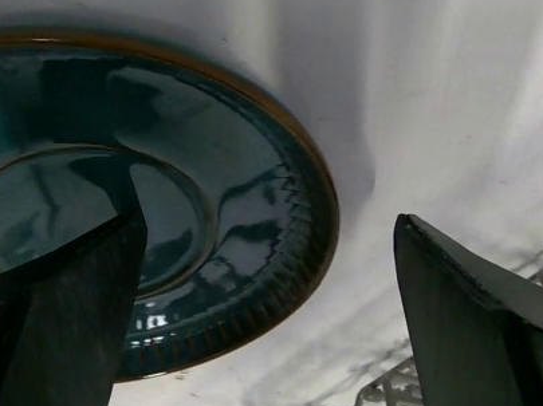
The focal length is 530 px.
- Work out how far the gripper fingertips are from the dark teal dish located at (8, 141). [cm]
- about 6.9cm
